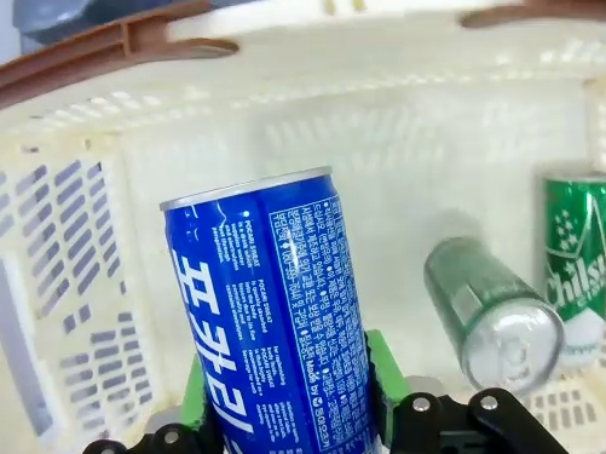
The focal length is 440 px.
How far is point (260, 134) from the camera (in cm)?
30.0
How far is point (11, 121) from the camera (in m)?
0.158
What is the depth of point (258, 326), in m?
0.114
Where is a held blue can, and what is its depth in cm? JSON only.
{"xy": [272, 337], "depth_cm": 11.4}
